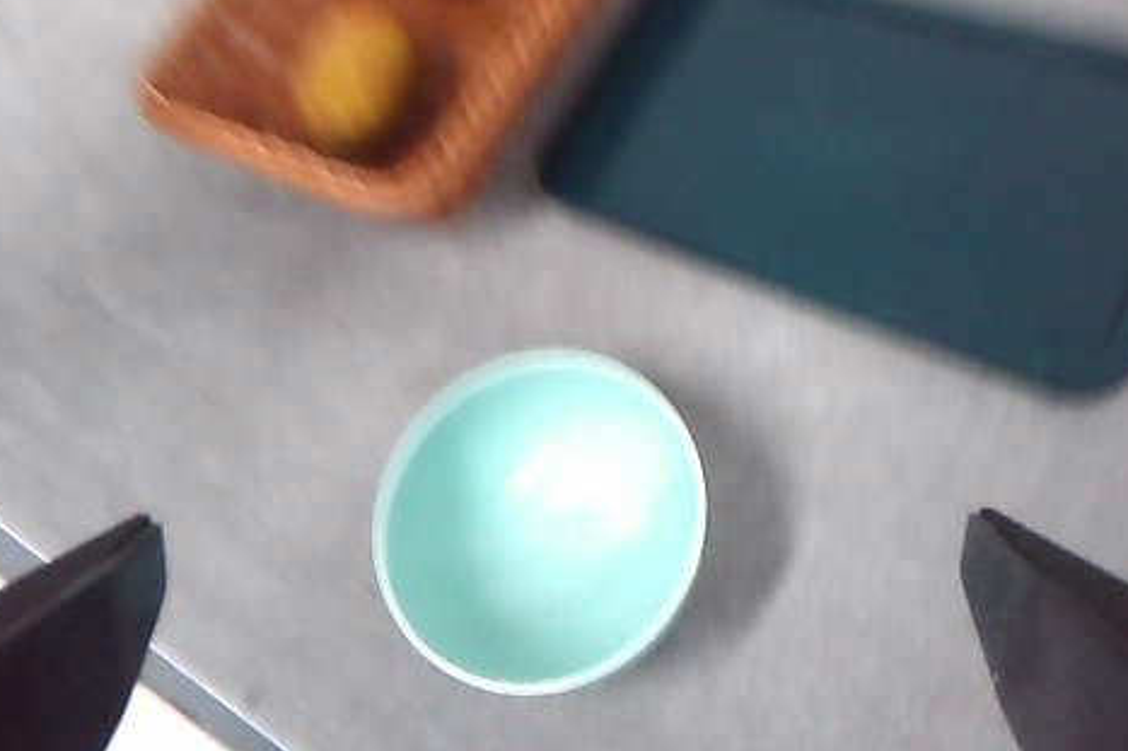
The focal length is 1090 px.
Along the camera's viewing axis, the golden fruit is 0.51 m out.
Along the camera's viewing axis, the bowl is 0.43 m out.
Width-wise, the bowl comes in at 0.12 m.
